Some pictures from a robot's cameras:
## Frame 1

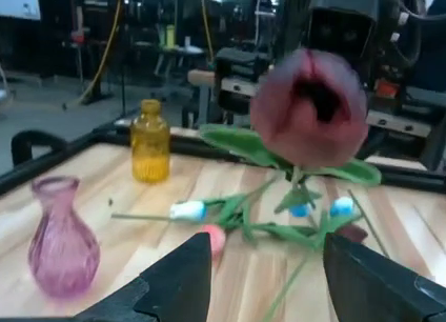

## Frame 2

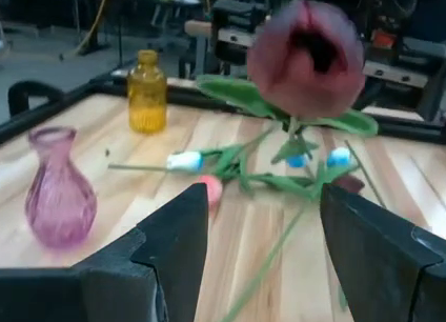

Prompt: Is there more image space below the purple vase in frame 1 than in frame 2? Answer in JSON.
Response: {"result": "no"}

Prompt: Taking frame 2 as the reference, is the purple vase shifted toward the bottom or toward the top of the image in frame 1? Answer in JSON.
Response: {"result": "toward the bottom"}

